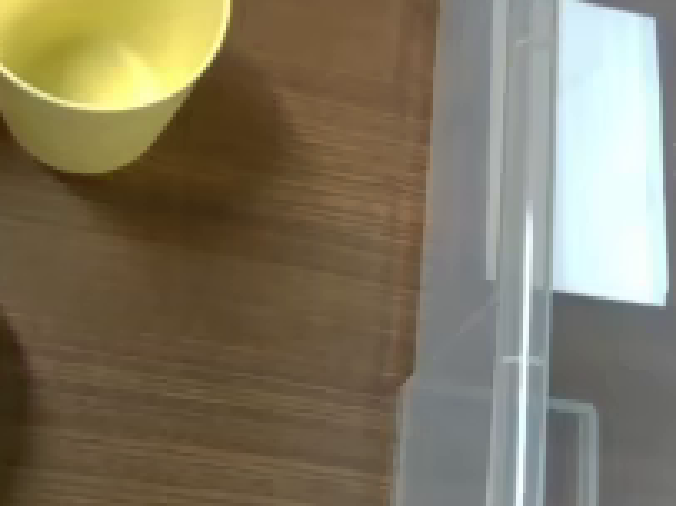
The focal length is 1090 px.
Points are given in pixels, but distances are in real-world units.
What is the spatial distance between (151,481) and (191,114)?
12.7 cm

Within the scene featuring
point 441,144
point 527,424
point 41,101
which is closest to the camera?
point 527,424

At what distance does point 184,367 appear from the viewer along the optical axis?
1.166 ft

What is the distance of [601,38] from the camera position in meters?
0.430

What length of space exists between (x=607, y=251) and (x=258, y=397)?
0.142 metres

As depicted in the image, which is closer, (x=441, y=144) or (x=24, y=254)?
(x=24, y=254)

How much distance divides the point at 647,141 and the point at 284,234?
0.490ft

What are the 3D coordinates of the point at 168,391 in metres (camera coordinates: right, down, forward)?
(-0.055, 0.044, 0.351)

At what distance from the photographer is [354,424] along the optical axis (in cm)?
36.4

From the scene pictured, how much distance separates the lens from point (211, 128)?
14.97 inches

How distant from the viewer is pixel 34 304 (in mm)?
348

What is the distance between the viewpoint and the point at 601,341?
0.394m

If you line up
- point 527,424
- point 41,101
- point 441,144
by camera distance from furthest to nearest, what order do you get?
point 441,144 > point 41,101 > point 527,424

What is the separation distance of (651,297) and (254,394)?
15.2cm

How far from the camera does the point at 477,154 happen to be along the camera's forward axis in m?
0.337

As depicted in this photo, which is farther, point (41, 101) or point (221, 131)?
point (221, 131)

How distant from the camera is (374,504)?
1.176 ft

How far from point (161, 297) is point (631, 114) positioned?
19.6cm

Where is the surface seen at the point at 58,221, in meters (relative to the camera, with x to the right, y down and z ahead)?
(-0.094, -0.011, 0.357)

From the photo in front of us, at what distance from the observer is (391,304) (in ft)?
1.246

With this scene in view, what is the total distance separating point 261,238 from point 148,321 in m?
0.049

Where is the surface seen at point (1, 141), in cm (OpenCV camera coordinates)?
(-11.5, -3.8, 36.0)
